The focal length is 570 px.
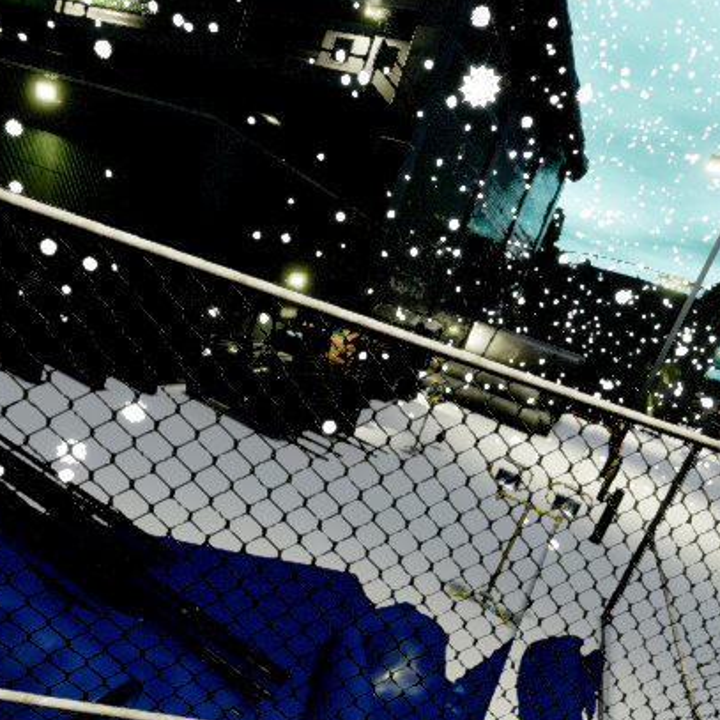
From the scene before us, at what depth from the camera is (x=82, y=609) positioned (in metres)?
4.22

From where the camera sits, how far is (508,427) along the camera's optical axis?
2324 cm

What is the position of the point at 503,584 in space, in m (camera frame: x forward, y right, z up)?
(7.87, 2.07, -3.28)

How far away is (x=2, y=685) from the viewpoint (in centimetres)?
311

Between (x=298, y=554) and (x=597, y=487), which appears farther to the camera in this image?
(x=597, y=487)

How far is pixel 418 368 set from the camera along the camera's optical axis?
20219 millimetres

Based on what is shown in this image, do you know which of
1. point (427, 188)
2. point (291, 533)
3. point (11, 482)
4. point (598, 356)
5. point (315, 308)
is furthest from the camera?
point (598, 356)

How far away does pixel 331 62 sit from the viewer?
62.3 feet

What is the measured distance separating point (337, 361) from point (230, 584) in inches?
403

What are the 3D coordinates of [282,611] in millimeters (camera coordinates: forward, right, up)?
(5284, -771, -2504)

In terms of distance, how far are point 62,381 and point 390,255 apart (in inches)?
492

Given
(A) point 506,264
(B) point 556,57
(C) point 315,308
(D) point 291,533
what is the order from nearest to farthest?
1. (C) point 315,308
2. (D) point 291,533
3. (B) point 556,57
4. (A) point 506,264

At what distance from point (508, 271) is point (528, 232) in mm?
2738

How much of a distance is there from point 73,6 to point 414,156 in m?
14.9

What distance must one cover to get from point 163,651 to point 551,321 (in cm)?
5879

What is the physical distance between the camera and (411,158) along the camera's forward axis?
59.9 ft

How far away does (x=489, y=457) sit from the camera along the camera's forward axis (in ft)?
52.9

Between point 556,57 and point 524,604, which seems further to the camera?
point 556,57

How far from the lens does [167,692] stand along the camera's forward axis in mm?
3663

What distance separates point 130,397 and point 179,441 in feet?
6.35

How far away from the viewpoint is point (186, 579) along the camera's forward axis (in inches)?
208

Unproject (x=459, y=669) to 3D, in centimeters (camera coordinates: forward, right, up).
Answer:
(543, 101, -318)

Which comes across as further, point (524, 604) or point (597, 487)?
point (597, 487)
